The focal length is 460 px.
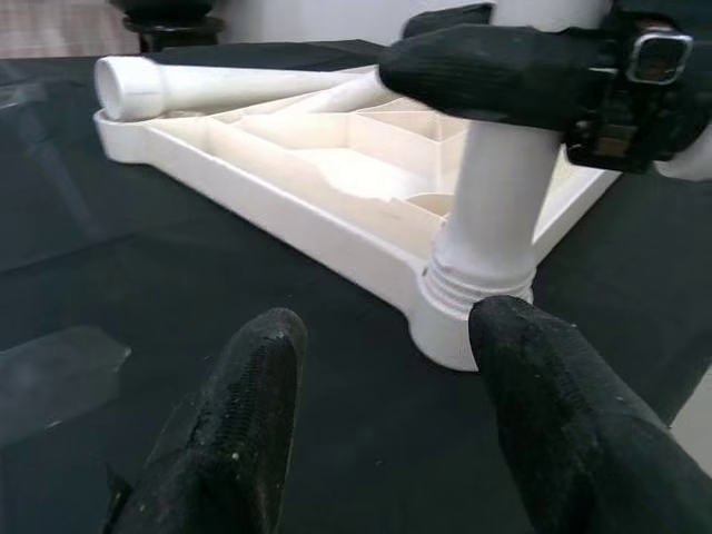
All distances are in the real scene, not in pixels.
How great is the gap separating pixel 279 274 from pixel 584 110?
0.189 m

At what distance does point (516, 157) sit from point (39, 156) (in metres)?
0.395

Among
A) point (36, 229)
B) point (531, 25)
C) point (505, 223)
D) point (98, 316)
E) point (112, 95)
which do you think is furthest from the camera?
point (112, 95)

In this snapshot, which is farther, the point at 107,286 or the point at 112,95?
the point at 112,95

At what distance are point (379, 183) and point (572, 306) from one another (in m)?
0.186

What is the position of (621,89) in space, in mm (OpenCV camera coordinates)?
(81, -55, 138)

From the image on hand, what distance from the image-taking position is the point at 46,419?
18.6cm

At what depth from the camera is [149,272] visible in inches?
10.64

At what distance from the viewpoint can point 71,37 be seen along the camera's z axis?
1.214 m

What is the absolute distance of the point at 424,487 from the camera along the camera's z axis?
0.574ft

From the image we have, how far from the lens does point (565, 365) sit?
0.068 m

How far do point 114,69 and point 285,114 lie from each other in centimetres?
14.5

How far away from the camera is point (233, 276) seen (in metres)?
0.273

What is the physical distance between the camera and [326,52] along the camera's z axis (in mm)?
777

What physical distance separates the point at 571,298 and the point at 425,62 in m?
0.204

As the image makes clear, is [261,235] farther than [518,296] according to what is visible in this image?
Yes

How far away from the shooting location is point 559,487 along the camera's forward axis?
2.48 inches

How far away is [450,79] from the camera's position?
14.6cm

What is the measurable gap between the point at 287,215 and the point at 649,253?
0.279m

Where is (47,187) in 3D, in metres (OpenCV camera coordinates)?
(-0.236, -0.060, 0.340)

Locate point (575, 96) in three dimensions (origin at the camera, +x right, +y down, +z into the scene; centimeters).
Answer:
(6.8, -5.4, 14.2)

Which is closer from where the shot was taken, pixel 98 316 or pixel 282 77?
pixel 98 316

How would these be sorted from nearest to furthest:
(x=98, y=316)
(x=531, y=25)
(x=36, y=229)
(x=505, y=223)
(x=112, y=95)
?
(x=531, y=25), (x=505, y=223), (x=98, y=316), (x=36, y=229), (x=112, y=95)
